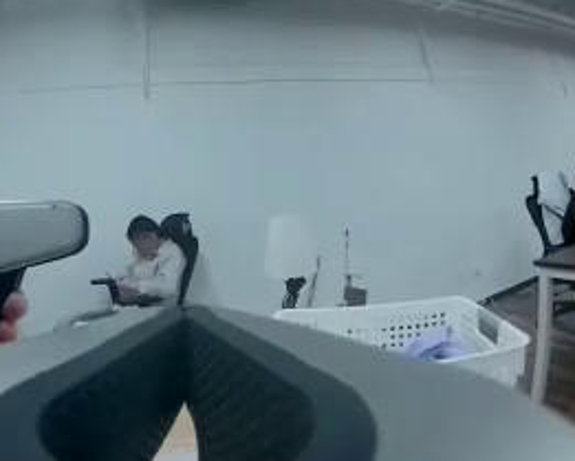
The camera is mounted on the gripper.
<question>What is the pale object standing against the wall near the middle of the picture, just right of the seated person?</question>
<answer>It looks like a lamp with a white shade.</answer>
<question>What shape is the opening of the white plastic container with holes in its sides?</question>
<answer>Its opening is roughly rectangular with rounded corners.</answer>
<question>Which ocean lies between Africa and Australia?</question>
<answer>The Indian Ocean lies between Africa and Australia.</answer>
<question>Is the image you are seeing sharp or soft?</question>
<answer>The image is rather soft and blurry, with little fine detail.</answer>
<question>Estimate the camera's range to the basket at (x=410, y=329). (Unit: cm) Number only.</question>
<answer>64</answer>
